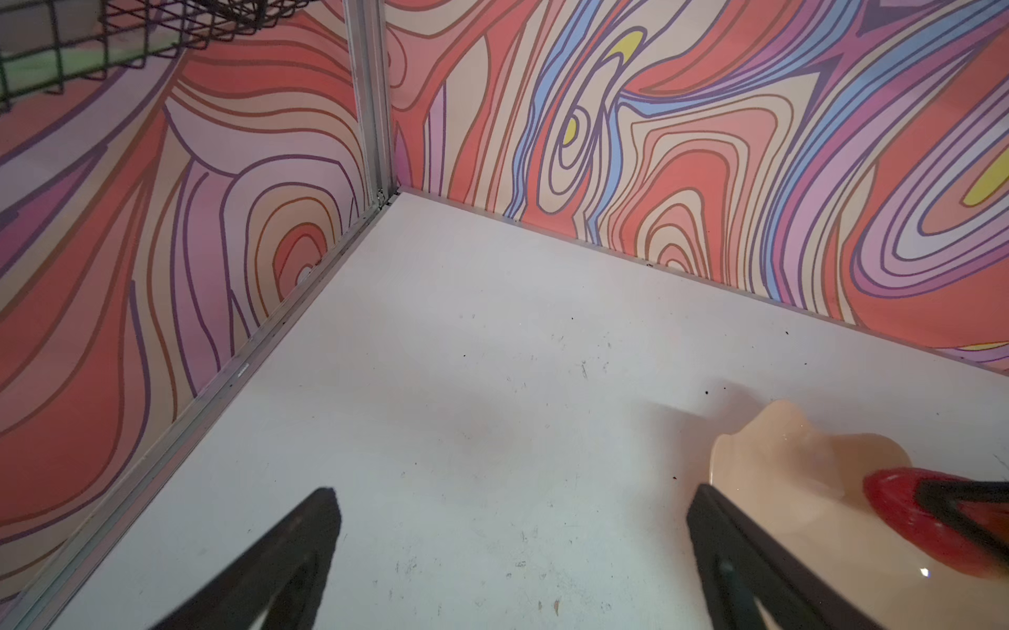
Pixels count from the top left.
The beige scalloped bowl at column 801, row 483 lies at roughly 0.324 meters from the camera.
